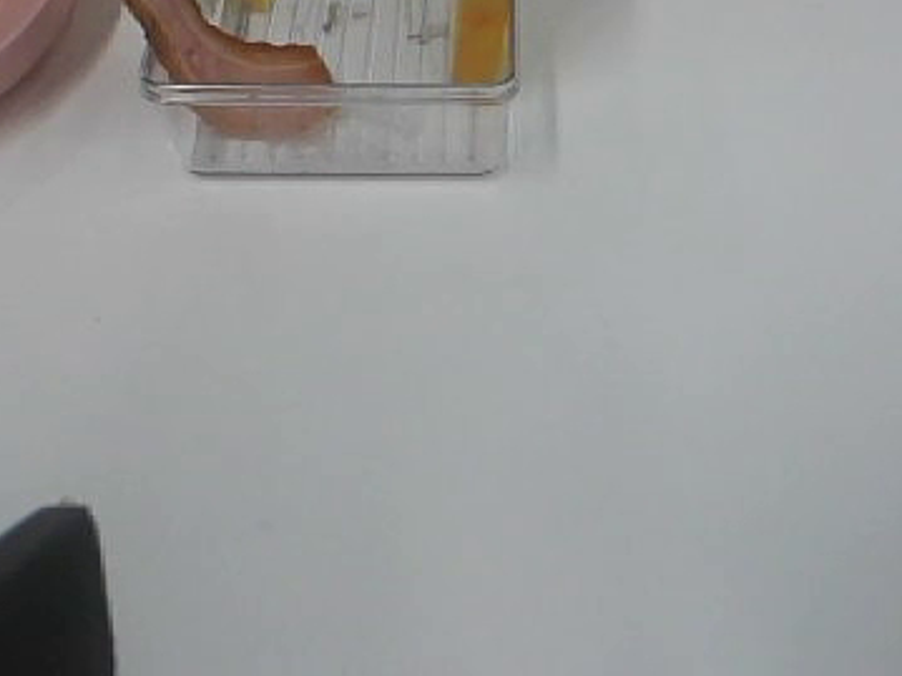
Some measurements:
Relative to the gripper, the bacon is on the left.
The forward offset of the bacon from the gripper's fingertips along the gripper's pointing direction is 348mm.
